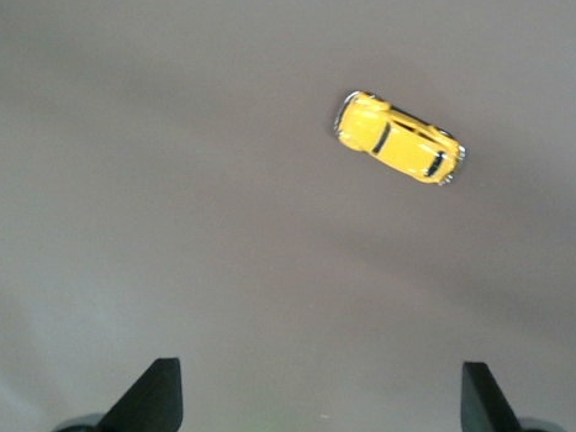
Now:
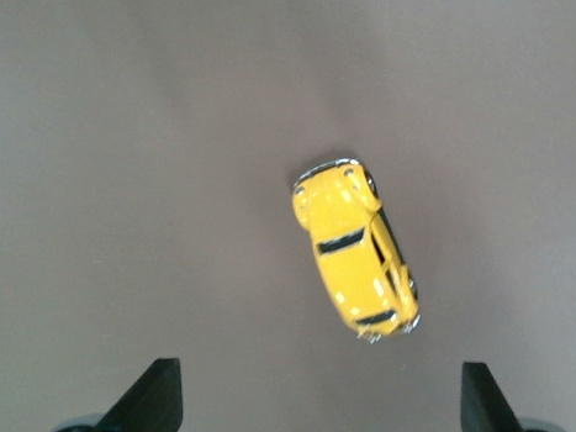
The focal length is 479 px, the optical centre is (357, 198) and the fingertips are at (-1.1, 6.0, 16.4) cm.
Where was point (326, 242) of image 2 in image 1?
[374, 146]
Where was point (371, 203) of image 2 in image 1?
[382, 106]
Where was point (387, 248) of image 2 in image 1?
[410, 122]
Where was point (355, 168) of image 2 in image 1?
[359, 95]
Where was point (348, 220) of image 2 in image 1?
[376, 125]
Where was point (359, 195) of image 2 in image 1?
[372, 107]
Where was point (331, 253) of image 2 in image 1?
[381, 149]
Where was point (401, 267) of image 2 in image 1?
[428, 127]
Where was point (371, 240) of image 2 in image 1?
[397, 124]
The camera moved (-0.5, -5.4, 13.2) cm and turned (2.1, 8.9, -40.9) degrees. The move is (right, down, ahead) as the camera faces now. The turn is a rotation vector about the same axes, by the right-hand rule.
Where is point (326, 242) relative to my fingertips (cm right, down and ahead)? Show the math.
Match in image 1: (374, 146)
Lens distortion: small
With the camera's turn undone = (374, 146) rotated by (-2.1, -8.9, 40.9) degrees = (330, 161)
Disparity in y = 161 - 242 = -81 px
Pixels from centre = 161 - 198 = -37 px
Depth = (focal length * move down - pixels from centre * move ahead) / disparity = (479 * (-5.4) - (-37) * 13.2) / (-81) = (-2586.6 - (-488.4)) / (-81) = -2098.2 / (-81) = 25.9 cm
Right of the camera = (x - centre x) * depth / focal length = (326 - 357) * 25.9 / 479 = -1.7 cm
Down from the camera = (y - centre y) * depth / focal length = (242 - 198) * 25.9 / 479 = 2.4 cm
From the fingertips = (right, down, depth) - fingertips = (-1.7, 2.4, 25.9) - (-1.1, 6.0, 16.4) = (-0.6, -3.6, 9.5) cm
Would closing now pinch that exact spot? no
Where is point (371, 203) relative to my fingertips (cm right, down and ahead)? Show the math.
Match in image 1: (382, 106)
Lens distortion: small
With the camera's turn undone = (382, 106) rotated by (-2.1, -8.9, 40.9) degrees = (361, 136)
Disparity in y = 136 - 203 = -67 px
Pixels from centre = 136 - 198 = -62 px
Depth = (focal length * move down - pixels from centre * move ahead) / disparity = (479 * (-5.4) - (-62) * 13.2) / (-67) = (-2586.6 - (-818.4)) / (-67) = -1768.2 / (-67) = 26.4 cm
Right of the camera = (x - centre x) * depth / focal length = (371 - 357) * 26.4 / 479 = 0.8 cm
Down from the camera = (y - centre y) * depth / focal length = (203 - 198) * 26.4 / 479 = 0.3 cm
From the fingertips = (right, down, depth) - fingertips = (0.8, 0.3, 26.4) - (-1.1, 6.0, 16.4) = (1.9, -5.7, 10.0) cm
Would closing now pinch that exact spot? no
